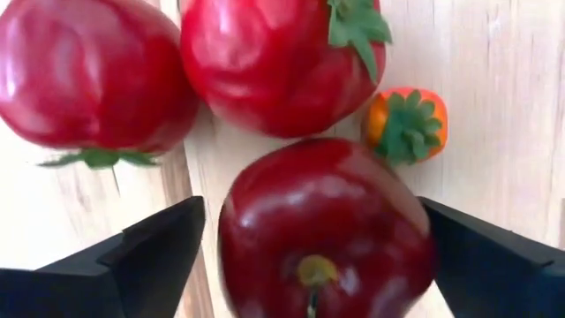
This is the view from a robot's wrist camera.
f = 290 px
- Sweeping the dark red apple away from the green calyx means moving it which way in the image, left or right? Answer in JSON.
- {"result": "left"}
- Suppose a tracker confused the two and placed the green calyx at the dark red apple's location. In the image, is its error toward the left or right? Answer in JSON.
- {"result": "left"}
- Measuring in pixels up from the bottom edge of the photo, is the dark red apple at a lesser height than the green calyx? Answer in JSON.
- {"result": "yes"}
